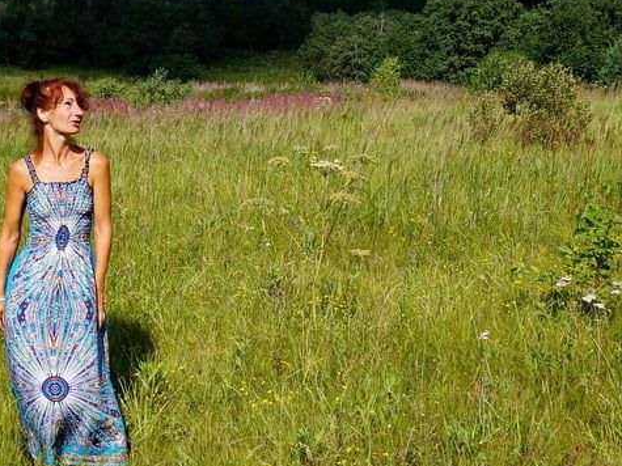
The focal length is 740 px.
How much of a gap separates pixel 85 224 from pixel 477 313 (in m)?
2.55

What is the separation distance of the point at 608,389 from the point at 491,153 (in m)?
5.09

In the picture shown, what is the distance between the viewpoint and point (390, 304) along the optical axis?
4.88 meters

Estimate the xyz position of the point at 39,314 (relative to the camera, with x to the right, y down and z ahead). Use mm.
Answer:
(-1249, 380, 3308)

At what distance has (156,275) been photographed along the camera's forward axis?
5459 millimetres

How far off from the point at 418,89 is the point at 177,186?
54.9ft

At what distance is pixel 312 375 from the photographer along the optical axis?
412cm

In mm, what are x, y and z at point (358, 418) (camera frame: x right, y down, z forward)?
(215, 893, 3748)

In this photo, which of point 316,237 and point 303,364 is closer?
point 303,364

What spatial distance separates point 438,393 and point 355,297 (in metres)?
1.29

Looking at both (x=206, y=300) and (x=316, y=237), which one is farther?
(x=316, y=237)

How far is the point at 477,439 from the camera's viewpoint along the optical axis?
3.54 metres

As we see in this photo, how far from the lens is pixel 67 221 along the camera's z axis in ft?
11.2

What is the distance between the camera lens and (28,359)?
3.31 m

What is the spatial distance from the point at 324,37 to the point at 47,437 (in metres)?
66.5

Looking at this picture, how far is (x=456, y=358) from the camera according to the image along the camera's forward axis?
4.37 metres

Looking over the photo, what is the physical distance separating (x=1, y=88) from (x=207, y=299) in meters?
64.9

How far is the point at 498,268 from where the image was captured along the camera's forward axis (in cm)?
559

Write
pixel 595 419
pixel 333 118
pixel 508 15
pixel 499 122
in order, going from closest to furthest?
pixel 595 419 < pixel 499 122 < pixel 333 118 < pixel 508 15

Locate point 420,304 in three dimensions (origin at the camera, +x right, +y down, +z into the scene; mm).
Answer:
(690, 448, 4950)

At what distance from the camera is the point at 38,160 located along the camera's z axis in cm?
347

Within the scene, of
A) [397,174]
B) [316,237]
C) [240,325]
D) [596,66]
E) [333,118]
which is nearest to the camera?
[240,325]

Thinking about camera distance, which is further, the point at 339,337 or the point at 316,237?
the point at 316,237
